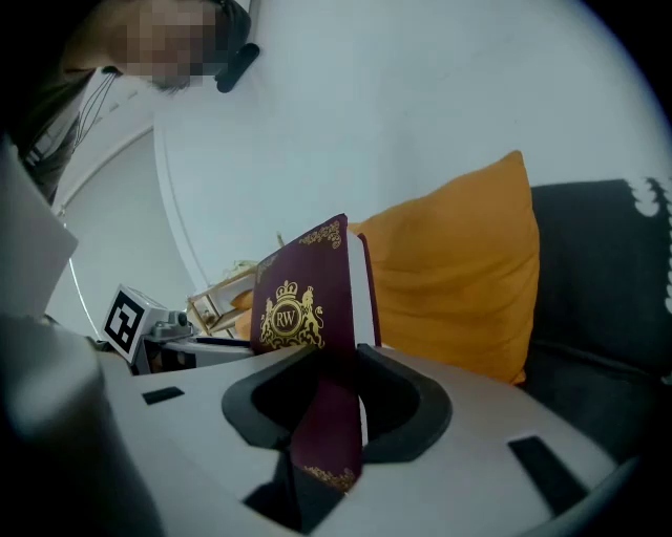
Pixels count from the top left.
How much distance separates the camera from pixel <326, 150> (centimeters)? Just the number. 81.7
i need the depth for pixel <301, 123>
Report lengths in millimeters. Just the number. 787
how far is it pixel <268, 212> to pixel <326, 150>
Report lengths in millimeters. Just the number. 606
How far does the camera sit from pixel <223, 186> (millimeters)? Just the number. 948
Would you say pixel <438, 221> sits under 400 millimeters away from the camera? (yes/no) yes
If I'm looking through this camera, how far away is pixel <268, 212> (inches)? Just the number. 43.6
